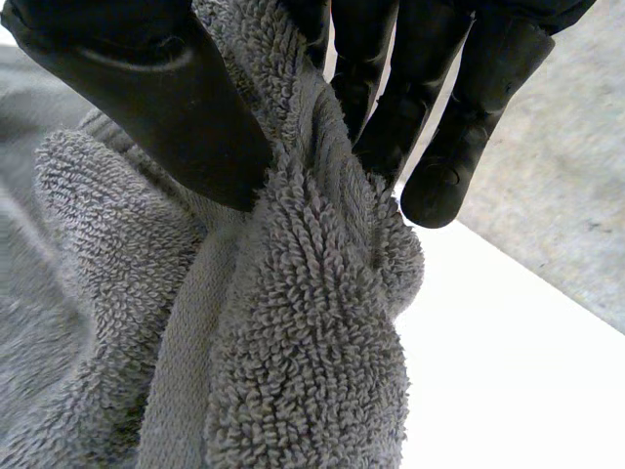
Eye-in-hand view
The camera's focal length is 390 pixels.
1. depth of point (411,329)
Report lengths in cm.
41.5
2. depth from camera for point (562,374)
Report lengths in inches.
18.0
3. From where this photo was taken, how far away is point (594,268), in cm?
55.1
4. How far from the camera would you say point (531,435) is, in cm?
38.3
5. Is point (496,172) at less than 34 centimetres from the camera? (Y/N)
N
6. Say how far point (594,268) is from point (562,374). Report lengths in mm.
187
